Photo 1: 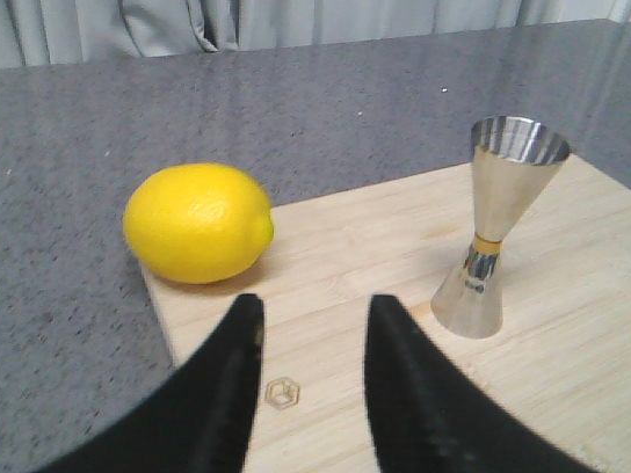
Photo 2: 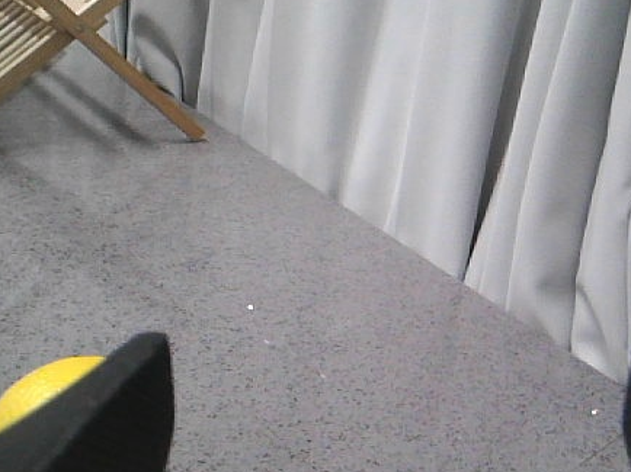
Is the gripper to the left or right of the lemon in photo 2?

Right

